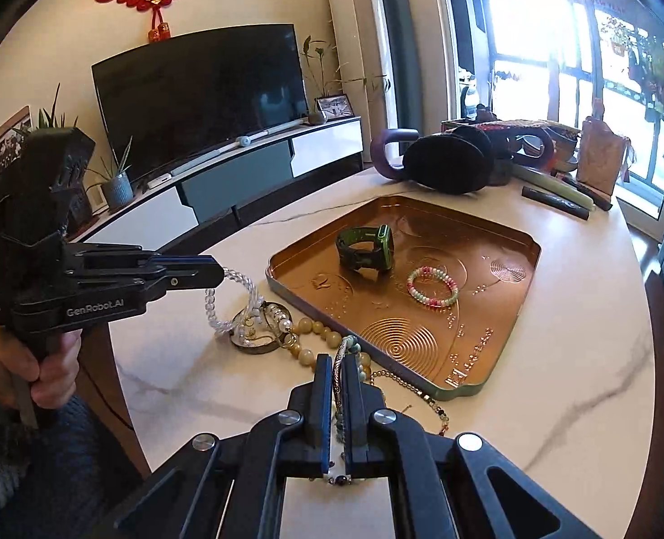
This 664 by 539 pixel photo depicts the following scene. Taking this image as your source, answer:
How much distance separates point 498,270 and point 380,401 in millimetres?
257

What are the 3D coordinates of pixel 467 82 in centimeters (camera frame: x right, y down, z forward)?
(124.4, -177.8, 193.6)

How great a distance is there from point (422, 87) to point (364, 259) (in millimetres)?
2131

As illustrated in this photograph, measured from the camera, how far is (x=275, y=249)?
14.46 inches

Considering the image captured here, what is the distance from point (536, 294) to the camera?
0.774 feet

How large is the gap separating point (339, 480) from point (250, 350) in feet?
0.441

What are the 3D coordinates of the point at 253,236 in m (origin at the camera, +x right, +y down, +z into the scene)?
(-0.119, -0.052, 0.412)

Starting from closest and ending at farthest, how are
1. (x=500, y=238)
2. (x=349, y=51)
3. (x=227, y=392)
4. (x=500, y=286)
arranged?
(x=227, y=392)
(x=500, y=286)
(x=500, y=238)
(x=349, y=51)

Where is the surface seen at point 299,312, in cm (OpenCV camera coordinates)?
(-3.2, 4.2, 26.6)

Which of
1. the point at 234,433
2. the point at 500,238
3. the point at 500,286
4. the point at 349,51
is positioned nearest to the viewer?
the point at 234,433

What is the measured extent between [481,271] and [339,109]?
1.612 meters

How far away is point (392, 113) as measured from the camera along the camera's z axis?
1.690m

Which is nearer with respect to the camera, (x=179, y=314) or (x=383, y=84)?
(x=179, y=314)

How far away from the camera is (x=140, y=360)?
9.25 inches

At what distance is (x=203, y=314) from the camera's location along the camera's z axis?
0.282 meters

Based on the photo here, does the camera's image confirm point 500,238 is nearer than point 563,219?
Yes

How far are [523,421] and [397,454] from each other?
6.23 inches

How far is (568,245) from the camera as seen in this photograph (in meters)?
0.295

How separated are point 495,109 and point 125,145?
3.614 meters

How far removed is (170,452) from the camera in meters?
0.155

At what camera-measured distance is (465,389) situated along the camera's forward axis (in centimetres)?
16.5

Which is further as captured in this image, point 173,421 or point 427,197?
point 427,197

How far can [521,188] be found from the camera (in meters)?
0.460
